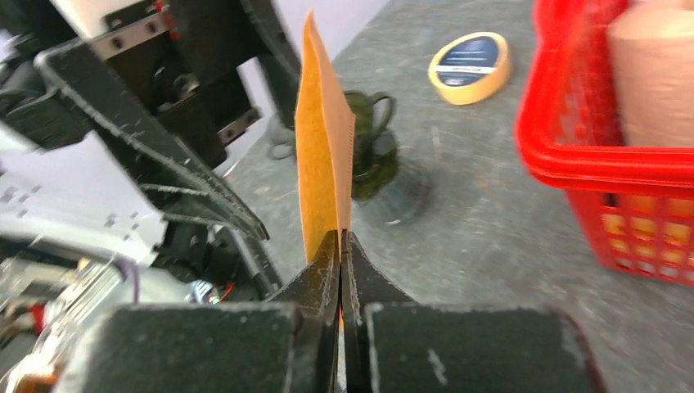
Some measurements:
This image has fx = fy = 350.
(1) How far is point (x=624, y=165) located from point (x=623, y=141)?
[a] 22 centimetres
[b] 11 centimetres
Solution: [a]
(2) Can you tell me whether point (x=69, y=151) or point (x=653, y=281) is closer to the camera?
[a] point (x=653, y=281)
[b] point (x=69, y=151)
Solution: [a]
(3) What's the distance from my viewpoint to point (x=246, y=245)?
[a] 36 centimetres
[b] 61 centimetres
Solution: [b]
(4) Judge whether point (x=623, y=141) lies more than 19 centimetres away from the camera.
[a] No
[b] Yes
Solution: [b]
